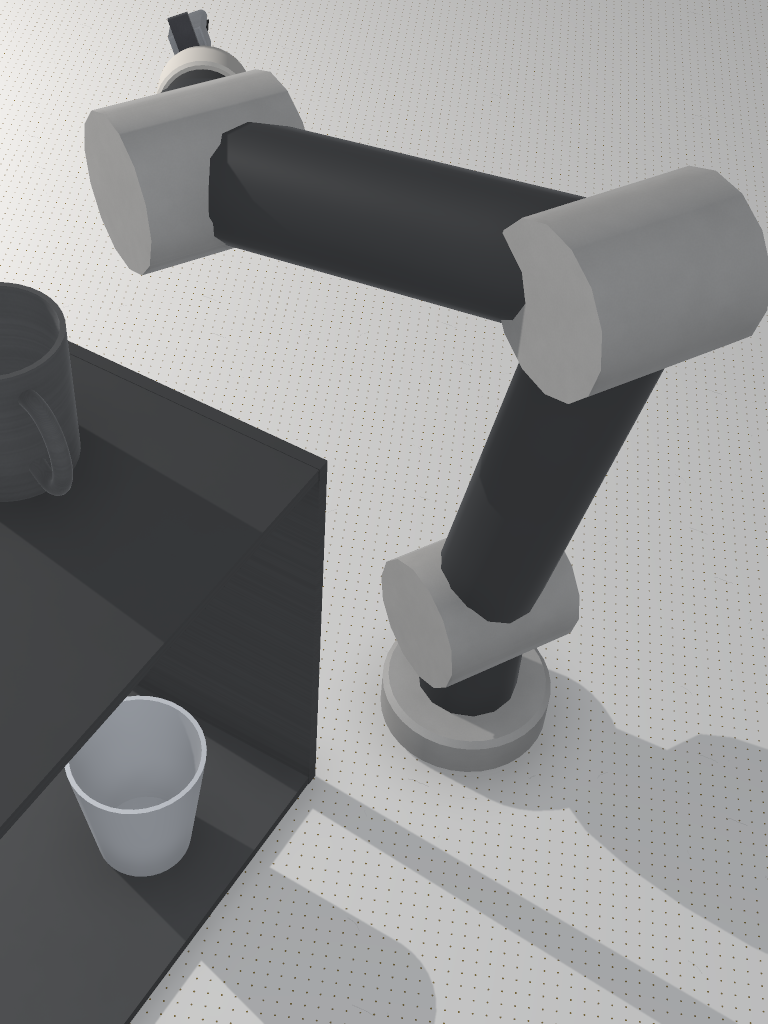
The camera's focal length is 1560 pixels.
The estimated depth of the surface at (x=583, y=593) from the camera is 119 centimeters.
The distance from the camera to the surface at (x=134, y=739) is 100 centimeters.
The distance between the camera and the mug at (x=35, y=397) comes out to 76 centimeters.
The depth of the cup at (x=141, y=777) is 102 centimeters.
